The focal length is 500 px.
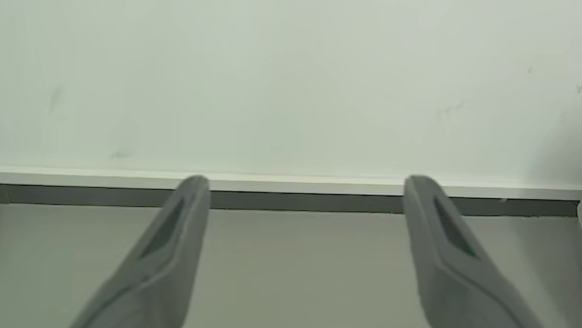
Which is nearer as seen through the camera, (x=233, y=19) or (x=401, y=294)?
(x=233, y=19)

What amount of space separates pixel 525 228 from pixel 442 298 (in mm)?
841

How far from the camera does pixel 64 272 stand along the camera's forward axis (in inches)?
26.71

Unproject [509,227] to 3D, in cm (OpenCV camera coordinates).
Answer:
(38.0, 11.1, 83.1)

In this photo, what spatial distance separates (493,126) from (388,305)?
1.049 ft

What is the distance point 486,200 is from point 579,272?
0.595 feet

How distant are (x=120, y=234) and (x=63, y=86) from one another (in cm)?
23.1

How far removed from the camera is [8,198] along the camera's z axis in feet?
2.486

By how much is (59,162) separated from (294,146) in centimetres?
35.6

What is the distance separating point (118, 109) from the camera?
69.9 centimetres

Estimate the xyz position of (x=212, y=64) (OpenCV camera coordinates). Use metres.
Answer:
(-0.105, -0.135, 0.672)

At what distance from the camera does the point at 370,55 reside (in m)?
0.678

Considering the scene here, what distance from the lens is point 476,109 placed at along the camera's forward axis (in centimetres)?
73.2

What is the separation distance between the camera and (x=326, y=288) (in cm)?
70.3

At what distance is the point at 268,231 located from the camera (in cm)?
78.6

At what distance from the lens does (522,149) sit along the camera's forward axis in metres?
0.779

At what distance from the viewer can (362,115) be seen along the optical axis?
0.729m

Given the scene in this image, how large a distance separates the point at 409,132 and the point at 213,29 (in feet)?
1.075

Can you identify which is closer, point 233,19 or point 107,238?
point 233,19

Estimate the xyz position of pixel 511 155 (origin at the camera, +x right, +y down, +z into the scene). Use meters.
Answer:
(0.360, -0.013, 0.784)
